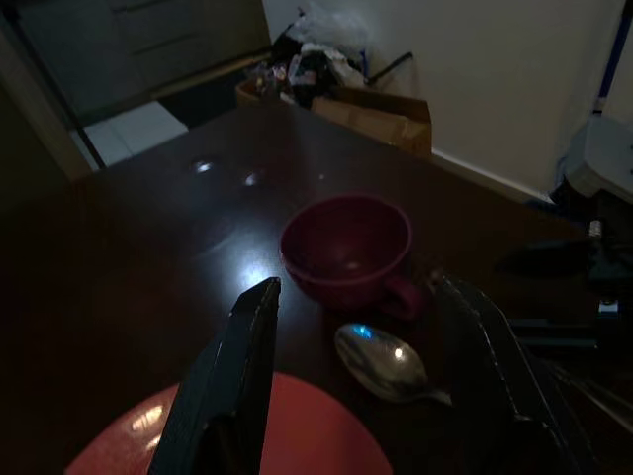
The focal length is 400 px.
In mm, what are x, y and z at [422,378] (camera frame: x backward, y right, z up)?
(-249, 63, -88)

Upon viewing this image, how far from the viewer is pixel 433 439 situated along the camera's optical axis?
0.230 meters

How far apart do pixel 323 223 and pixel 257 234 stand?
108 mm

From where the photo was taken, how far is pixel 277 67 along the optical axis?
1500 millimetres

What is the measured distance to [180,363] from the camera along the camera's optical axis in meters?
0.303

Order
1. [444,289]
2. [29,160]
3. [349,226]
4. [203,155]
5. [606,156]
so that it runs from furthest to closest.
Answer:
[29,160]
[203,155]
[349,226]
[606,156]
[444,289]

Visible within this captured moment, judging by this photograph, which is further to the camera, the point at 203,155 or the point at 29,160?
the point at 29,160

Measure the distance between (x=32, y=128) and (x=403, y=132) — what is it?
0.896m

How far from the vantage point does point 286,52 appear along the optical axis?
1.471 metres

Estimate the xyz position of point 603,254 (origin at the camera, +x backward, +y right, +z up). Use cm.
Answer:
(-18.4, 13.0, -0.8)

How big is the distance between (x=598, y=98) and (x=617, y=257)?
99.1 centimetres

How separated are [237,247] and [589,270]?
0.296m

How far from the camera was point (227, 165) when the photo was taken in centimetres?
52.7

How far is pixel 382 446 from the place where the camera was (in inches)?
9.05

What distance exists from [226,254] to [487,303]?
331 millimetres

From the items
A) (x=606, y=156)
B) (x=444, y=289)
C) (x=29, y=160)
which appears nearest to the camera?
(x=444, y=289)

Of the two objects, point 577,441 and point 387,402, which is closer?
point 577,441

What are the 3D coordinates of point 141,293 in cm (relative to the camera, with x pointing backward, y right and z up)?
(-37.1, -16.5, -5.3)

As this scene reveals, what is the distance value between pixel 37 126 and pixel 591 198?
39.73 inches

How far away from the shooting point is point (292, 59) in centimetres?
145.8

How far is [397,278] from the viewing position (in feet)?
0.858

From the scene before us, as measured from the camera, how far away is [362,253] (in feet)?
1.089

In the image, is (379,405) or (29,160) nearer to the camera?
(379,405)
